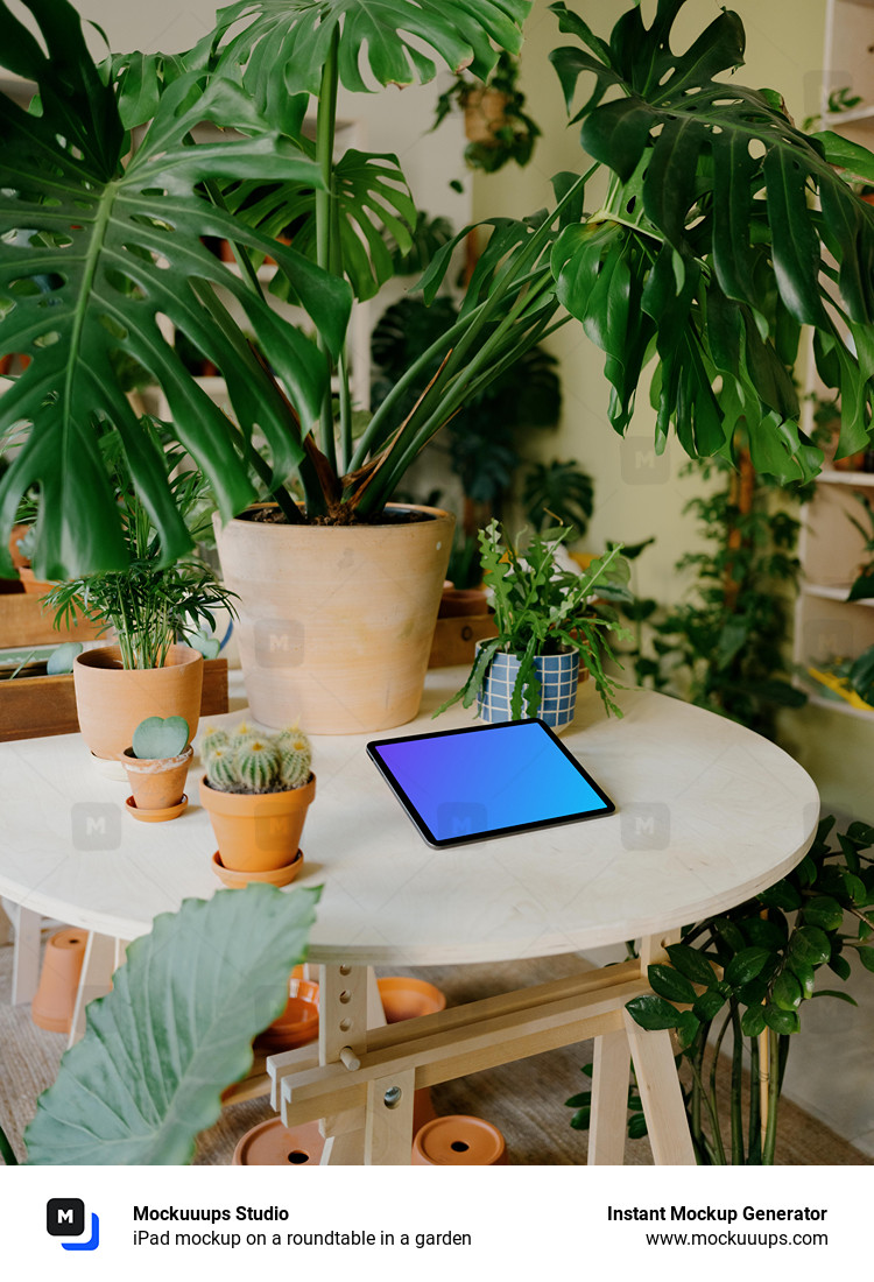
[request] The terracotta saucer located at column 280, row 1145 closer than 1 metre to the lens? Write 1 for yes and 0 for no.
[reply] 0
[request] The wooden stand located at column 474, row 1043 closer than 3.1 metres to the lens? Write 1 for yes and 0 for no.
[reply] 1
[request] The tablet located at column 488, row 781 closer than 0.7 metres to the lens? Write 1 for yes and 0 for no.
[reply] 0
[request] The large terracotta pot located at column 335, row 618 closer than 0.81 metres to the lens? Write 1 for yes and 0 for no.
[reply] 0
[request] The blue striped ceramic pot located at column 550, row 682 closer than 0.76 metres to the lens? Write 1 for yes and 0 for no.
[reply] 0
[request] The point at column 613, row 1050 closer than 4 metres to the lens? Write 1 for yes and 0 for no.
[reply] 1
